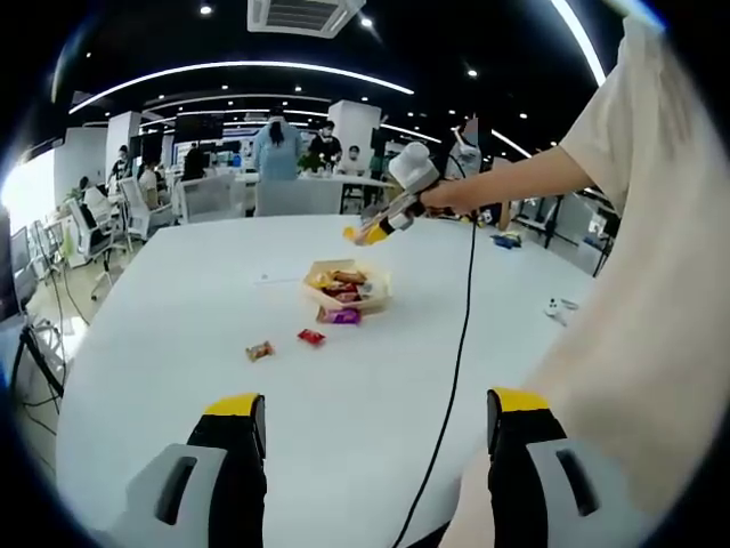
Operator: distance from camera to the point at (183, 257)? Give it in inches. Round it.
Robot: Approximately 23 inches.
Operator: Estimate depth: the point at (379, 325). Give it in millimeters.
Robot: Looks like 466 millimeters.
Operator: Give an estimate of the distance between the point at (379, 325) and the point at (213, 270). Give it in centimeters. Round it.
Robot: About 46 centimeters apart.
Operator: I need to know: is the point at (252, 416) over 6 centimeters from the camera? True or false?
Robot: true
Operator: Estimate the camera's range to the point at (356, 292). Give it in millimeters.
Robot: About 531 millimeters from the camera.
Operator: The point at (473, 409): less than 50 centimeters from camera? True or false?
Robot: true
